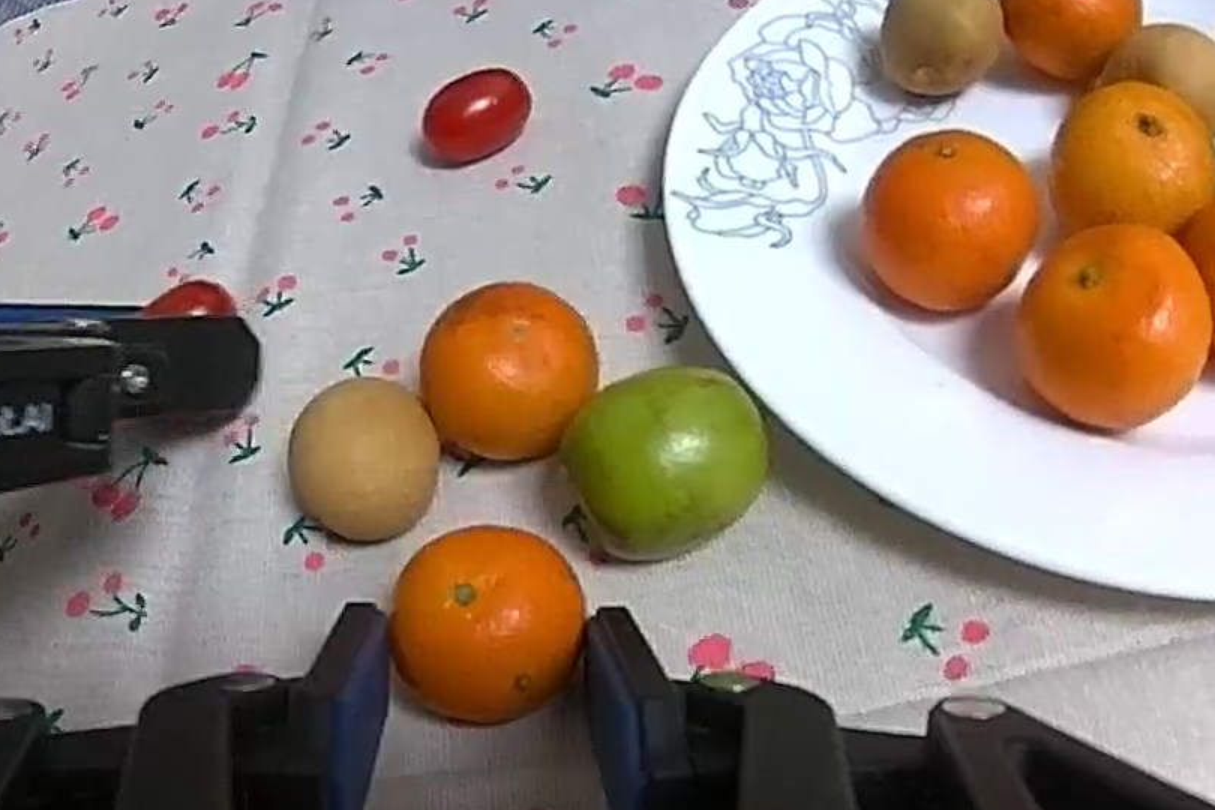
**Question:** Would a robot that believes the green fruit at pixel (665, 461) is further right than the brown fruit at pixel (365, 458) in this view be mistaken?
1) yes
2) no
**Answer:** 2) no

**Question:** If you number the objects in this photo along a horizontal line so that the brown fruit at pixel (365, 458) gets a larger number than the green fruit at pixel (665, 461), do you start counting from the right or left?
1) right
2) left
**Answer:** 1) right

